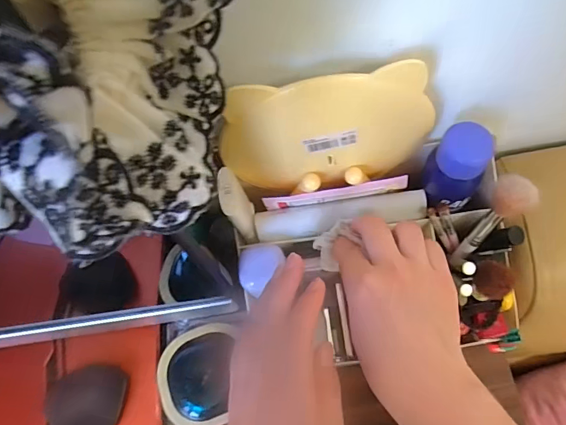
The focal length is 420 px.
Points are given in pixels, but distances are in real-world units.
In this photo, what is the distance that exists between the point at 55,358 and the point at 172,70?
0.331m

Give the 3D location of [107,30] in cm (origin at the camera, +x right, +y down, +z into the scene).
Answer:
(-5.0, -5.3, 12.8)

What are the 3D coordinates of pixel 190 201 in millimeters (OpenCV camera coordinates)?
(-31, -4, 147)

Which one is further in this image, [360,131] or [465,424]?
[360,131]

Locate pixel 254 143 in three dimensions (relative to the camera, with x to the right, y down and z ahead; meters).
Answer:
(-0.019, -0.047, 0.289)

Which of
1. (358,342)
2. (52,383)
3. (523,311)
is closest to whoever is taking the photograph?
(358,342)

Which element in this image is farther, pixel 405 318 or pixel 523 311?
pixel 523 311

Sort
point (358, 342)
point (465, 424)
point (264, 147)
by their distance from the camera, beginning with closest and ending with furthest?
point (465, 424)
point (358, 342)
point (264, 147)

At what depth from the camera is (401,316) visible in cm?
25.1

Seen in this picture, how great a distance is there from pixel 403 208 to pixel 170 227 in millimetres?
233

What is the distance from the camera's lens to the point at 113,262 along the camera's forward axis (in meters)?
0.425

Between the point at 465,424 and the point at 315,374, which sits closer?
the point at 465,424

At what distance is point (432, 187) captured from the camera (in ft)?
1.080

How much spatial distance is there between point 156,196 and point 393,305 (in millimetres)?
169

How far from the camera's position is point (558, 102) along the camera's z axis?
0.925 meters

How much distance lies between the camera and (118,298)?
42.5 cm

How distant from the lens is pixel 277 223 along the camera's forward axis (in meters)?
0.340

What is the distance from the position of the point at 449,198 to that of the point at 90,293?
33.6 centimetres

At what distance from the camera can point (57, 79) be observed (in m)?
0.075

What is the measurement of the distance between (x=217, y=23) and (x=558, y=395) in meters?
0.456

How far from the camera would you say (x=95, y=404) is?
1.200ft

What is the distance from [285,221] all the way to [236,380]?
12.2 cm

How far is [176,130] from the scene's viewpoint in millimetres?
147
